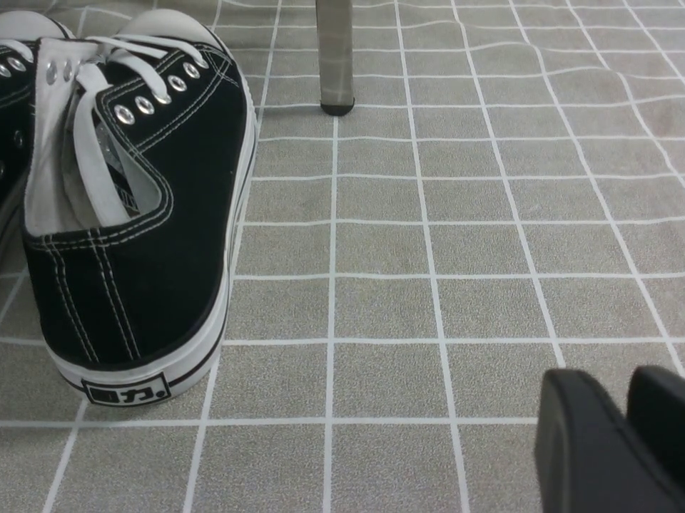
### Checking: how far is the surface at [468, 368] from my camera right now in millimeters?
264 millimetres.

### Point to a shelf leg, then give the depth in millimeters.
[335, 57], 384 millimetres

